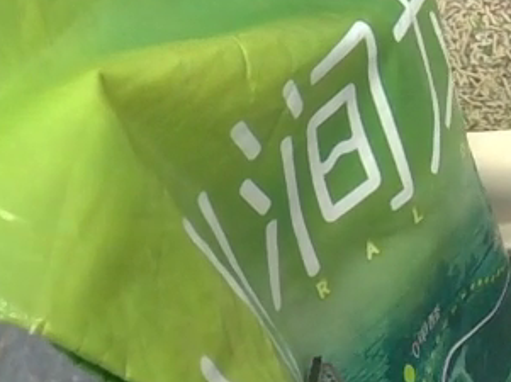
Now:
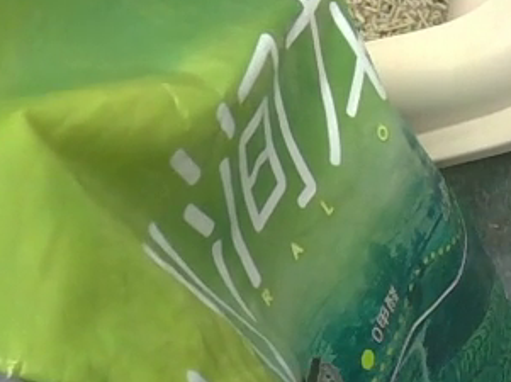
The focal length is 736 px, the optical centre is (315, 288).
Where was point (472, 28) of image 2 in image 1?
out of view
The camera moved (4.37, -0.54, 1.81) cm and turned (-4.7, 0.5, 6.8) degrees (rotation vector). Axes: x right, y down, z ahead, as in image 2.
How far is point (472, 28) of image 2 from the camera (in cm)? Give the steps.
Match in image 1: out of view, so can't triangulate
Depth by eye ~ 23.3 cm
